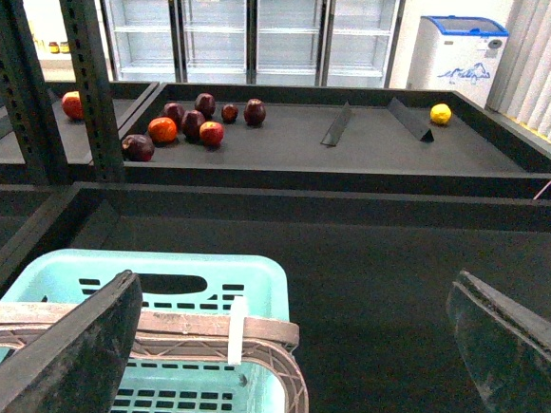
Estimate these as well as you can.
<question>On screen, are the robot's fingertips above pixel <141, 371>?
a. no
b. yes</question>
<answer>b</answer>
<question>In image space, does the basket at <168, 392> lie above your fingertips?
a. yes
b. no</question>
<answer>b</answer>
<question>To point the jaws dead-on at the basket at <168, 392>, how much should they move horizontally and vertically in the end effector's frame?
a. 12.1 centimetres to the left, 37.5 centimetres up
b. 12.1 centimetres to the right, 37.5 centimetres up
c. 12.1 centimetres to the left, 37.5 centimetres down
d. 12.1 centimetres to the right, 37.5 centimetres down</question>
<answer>c</answer>
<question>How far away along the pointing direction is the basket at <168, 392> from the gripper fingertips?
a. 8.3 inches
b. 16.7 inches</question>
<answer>a</answer>
